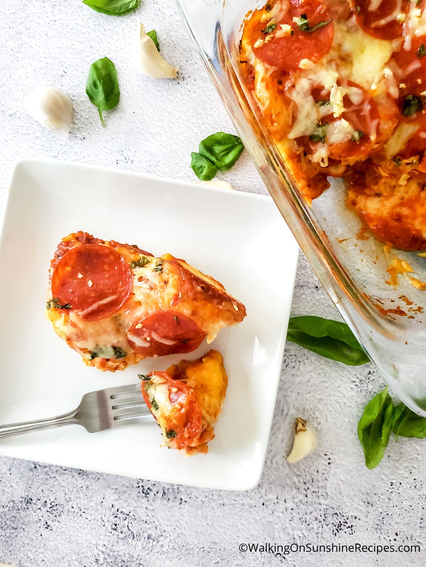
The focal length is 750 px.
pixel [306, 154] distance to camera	401 millimeters
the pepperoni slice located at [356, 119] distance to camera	386 millimeters
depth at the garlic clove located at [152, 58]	471 millimeters
